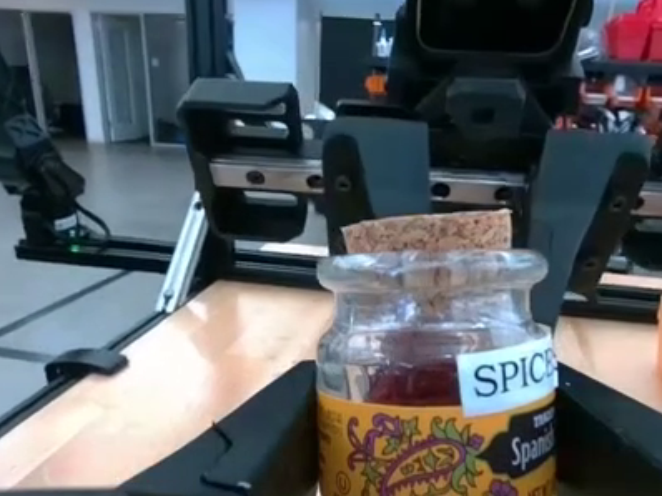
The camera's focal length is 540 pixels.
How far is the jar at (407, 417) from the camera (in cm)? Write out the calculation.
True size: about 3.8 cm
Edges: (318, 417), (553, 417)
Size in pixels = 553 - 318 = 235 px
Depth = focal length * true size / size in pixels = 540 * 3.8 / 235 = 8.7 cm
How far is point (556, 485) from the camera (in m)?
0.090
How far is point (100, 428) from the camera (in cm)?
37.3
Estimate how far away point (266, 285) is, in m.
0.657
